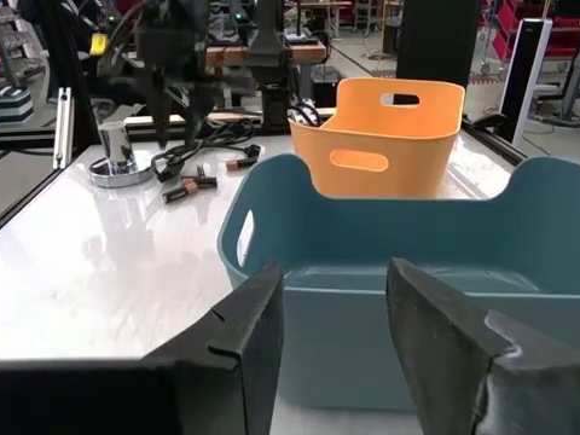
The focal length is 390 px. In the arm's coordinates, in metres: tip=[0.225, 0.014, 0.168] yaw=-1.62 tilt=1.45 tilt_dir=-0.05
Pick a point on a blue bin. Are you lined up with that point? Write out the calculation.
Blue bin: at (511, 247)
Going straight down, the gripper lands: below the picture
Offset right in the picture ≈ 0.176 m
Offset up in the picture ≈ 0.214 m
Picture right, in the arm's axes = (cos(yaw), sin(yaw)) = (cos(-1.62), sin(-1.62)) = (-0.049, -0.999)
Picture up, in the arm's axes = (-sin(yaw), cos(yaw)) = (0.999, -0.049)
Move = offset right × picture right + offset up × picture up = 0.176 × (-0.049, -0.999) + 0.214 × (0.999, -0.049) = (0.205, -0.186) m
Goal = tip + move = (0.225, 0.014) + (0.205, -0.186) = (0.430, -0.172) m
Length of the move = √(0.205² + (-0.186)²) = 0.277 m
Lined up (within 0.02 m)? 0.277 ≥ 0.02, so no
